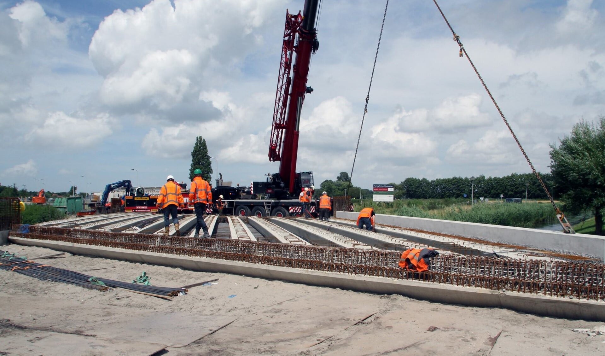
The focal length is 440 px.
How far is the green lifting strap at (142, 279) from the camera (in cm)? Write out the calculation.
Edge pixels: (132, 281), (150, 281)
Actual span ≈ 32.6 cm
Span in pixels = 150 - 132 = 18 px
Distance = focal length * actual span / span in pixels = 440 * 32.6 / 18 = 796.9 cm
